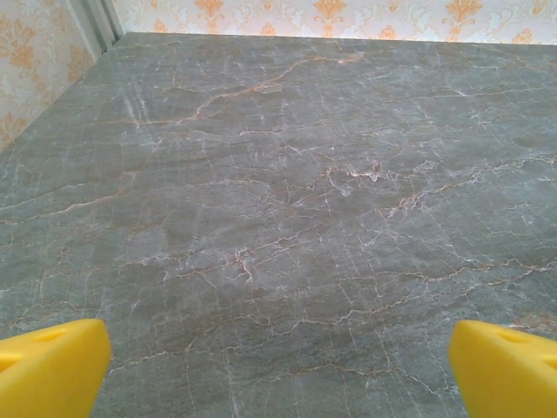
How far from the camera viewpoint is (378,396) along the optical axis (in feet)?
0.50

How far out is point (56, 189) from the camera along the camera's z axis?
0.25m

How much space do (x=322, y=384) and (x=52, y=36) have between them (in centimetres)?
45.4

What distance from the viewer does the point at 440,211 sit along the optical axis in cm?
21.6

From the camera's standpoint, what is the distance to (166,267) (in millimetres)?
200

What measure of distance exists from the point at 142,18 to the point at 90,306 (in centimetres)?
39.3

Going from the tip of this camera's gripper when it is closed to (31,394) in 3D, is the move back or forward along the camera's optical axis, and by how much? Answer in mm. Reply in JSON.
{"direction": "back", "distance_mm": 27}

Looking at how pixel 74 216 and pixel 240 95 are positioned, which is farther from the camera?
pixel 240 95

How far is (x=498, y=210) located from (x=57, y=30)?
47.8cm

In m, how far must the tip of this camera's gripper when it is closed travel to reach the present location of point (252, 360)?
0.08

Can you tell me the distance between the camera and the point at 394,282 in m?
0.19

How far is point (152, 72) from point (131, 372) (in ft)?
0.97

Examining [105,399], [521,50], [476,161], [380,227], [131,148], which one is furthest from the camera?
[521,50]

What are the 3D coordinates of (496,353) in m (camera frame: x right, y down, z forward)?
(0.050, 0.032, 0.076)

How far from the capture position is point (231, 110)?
0.30 m

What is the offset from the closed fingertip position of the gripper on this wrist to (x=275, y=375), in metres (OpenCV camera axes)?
(-0.001, 0.043, 0.066)

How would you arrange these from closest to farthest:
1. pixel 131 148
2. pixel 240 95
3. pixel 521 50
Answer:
1. pixel 131 148
2. pixel 240 95
3. pixel 521 50

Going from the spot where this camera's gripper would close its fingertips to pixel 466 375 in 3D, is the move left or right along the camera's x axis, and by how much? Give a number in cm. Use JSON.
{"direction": "right", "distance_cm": 4.8}

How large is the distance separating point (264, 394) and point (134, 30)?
46.7 centimetres

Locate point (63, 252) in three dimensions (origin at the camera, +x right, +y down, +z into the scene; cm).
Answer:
(-13.1, 2.7, 21.1)

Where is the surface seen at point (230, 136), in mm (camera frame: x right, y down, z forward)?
(-36, -60, 277)

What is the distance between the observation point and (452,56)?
1.128 ft

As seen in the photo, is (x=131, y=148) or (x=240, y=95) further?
(x=240, y=95)

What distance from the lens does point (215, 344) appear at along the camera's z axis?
170 mm

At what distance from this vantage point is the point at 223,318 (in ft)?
0.59

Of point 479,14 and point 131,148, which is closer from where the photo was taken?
point 131,148

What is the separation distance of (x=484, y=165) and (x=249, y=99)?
19.7cm
